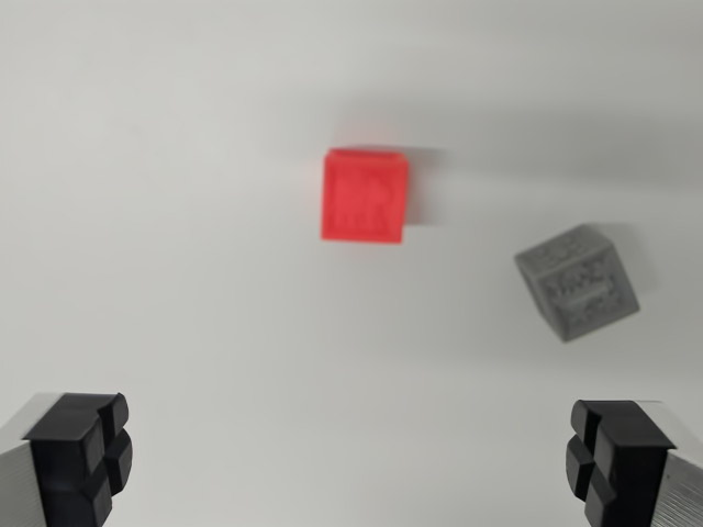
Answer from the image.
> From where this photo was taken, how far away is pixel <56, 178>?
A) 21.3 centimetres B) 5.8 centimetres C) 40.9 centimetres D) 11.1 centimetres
C
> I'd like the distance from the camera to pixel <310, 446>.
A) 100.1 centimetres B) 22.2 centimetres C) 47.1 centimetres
C
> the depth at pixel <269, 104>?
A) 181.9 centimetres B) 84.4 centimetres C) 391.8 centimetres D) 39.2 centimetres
D
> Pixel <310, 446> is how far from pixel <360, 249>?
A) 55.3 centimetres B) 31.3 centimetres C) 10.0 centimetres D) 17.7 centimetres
D
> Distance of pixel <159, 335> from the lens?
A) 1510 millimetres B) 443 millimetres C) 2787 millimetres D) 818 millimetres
B
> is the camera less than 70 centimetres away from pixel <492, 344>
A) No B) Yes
B
